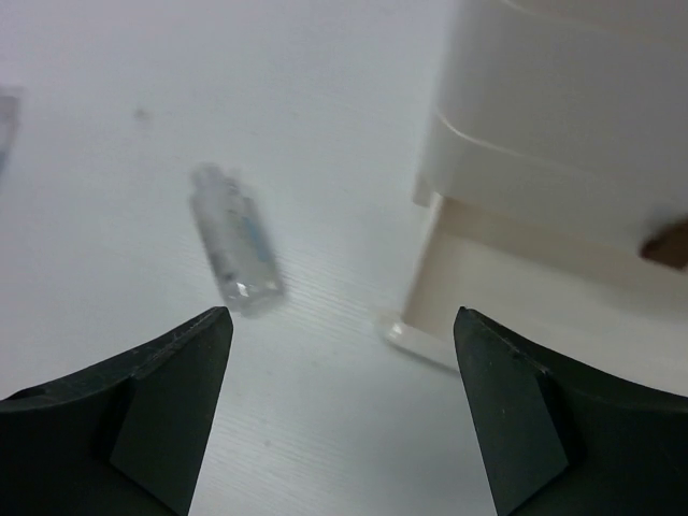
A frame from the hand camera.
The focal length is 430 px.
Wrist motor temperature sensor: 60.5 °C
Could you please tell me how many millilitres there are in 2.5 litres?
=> There are 2,500 millilitres in 2.5 litres.
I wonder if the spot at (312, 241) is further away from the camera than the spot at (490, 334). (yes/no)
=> Yes
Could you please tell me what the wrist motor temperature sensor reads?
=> The wrist motor temperature sensor reads 60.5 °C.
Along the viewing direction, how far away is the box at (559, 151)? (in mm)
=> 174mm
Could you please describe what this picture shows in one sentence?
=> A dark two-fingered gripper is held above a pale surface, with a clear bottle-shaped object on the left and a white box-like item with an open compartment on the right.
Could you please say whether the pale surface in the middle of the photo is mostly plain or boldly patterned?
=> It is mostly plain, with a few small faint spots.
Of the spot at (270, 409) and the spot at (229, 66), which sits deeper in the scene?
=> The spot at (229, 66)
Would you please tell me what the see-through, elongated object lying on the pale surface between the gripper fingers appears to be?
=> A clear plastic bottle
